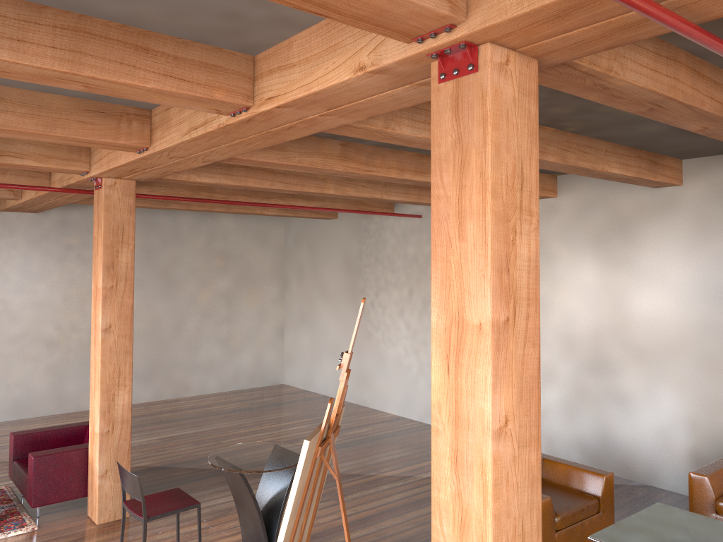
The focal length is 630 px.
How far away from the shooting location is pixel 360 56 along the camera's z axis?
2.59 metres

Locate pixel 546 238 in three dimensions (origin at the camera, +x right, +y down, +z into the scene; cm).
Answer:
(225, -4, 764)

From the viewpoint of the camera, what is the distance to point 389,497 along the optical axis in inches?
244

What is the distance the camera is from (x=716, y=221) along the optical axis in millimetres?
6131

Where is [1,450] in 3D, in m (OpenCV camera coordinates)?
(-4.45, 2.58, 7.73)

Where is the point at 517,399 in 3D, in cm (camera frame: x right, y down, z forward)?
(56, 56, 225)

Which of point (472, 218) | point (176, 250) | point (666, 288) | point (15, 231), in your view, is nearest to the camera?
point (472, 218)

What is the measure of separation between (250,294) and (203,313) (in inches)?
38.8

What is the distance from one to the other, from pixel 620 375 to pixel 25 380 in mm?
8276

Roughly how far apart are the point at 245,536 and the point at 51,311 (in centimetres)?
647

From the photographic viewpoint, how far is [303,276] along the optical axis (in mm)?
11729

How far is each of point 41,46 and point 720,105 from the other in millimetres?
3423

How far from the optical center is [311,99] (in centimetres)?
299

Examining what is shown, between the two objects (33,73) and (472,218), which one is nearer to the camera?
(472,218)

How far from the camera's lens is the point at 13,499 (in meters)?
6.06

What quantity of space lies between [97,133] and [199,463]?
4.50 metres

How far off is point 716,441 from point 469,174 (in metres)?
5.35

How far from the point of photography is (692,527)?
13.6ft

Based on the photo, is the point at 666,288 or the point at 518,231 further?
the point at 666,288

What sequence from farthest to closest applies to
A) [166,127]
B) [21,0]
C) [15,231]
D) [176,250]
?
[176,250]
[15,231]
[166,127]
[21,0]

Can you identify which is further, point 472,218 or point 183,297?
point 183,297

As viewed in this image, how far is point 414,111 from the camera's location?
4008 mm

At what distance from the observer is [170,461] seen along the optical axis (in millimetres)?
7302
